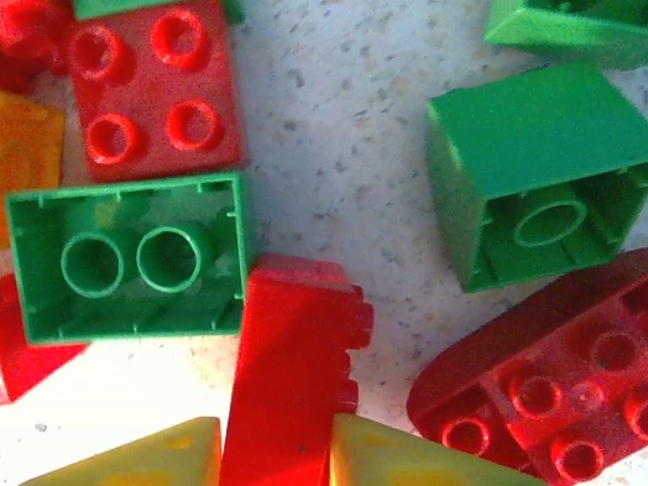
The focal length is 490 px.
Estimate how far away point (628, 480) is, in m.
0.12
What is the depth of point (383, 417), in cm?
12.0
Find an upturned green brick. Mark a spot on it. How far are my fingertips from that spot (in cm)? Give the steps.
Where the fingertips would meet: pixel (274, 440), depth ≈ 9.3 cm
Upturned green brick: pixel (130, 256), depth ≈ 10.0 cm
Forward = object depth - fingertip depth = 10.0 - 9.3 = 0.7 cm
Right of the fingertips ≈ -3.0 cm
Down from the fingertips ≈ -3.5 cm
Total distance = √(forward² + right² + down²) = √(0.7² + (-3.0)² + (-3.5)²) = 4.7 cm
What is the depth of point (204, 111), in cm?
9.0
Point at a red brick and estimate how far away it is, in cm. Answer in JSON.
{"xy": [291, 367], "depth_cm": 8.5}
